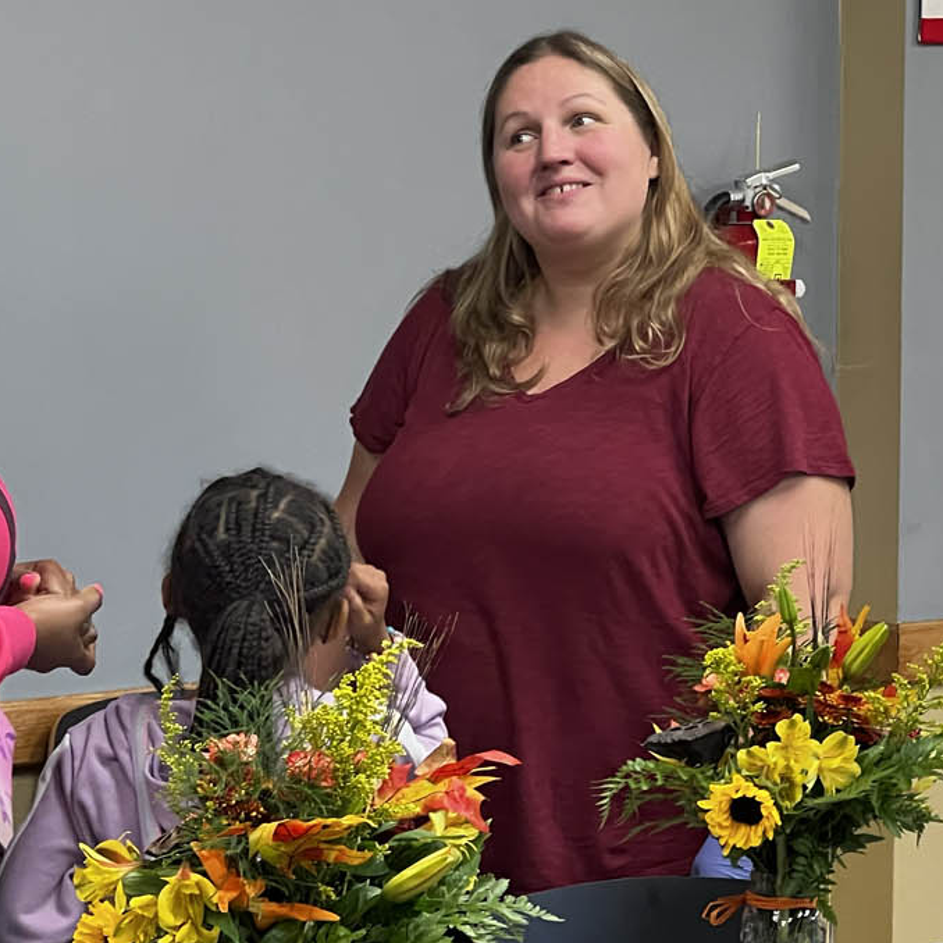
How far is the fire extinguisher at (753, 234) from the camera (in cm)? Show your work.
Edge pixels: (794, 160), (794, 298)
True size ≈ 25.1 cm
Size in pixels = 298 - 160 = 138 px
Focal length ≈ 2600 px
Distance from the camera = focal length × true size / size in pixels = 2600 × 25.1 / 138 = 472.9 cm
